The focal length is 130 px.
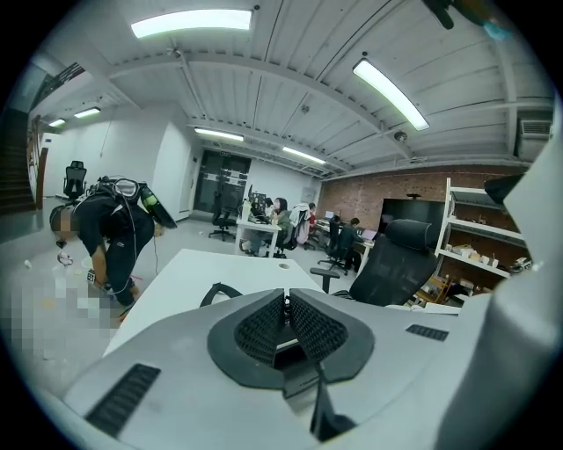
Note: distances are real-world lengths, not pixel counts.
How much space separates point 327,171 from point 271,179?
6.693 ft

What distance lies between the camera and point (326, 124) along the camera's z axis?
86.08 inches

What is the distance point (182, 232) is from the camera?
2728 mm

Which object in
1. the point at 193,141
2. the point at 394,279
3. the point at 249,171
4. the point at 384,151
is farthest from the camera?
the point at 249,171

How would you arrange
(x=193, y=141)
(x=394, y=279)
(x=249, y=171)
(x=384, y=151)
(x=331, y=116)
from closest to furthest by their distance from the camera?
1. (x=394, y=279)
2. (x=331, y=116)
3. (x=384, y=151)
4. (x=193, y=141)
5. (x=249, y=171)

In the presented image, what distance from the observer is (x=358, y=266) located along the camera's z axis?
8.340ft

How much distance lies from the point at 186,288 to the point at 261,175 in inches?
183.50

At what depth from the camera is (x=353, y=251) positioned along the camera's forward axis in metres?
2.53

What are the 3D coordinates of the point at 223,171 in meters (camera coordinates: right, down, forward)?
(-2.192, -1.910, 4.309)

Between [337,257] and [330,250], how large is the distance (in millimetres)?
220

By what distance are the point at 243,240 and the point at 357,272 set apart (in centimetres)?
247.7

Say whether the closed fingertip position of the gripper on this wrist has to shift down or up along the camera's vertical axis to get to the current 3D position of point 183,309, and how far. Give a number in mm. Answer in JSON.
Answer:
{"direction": "down", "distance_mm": 155}

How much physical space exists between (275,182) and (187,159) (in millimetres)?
2922

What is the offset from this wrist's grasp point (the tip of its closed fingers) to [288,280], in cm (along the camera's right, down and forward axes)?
(1.0, 17.6, 41.3)

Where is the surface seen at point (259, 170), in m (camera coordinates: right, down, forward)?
(-0.869, -1.959, 4.466)

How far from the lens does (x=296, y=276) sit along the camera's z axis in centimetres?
57.4

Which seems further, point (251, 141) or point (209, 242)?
point (251, 141)

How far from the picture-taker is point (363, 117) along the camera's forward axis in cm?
150.0

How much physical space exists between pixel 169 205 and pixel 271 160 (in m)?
3.40

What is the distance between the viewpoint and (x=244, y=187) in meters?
4.60

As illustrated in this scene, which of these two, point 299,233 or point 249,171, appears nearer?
point 299,233

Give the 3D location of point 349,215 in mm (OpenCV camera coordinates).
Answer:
(1927, -280, 3701)

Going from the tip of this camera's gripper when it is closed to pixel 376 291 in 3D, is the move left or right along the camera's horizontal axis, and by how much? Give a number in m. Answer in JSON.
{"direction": "right", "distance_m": 0.561}

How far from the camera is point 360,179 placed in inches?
136.68

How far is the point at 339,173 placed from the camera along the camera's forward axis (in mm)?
4294

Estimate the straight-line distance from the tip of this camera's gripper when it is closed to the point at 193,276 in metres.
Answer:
0.44
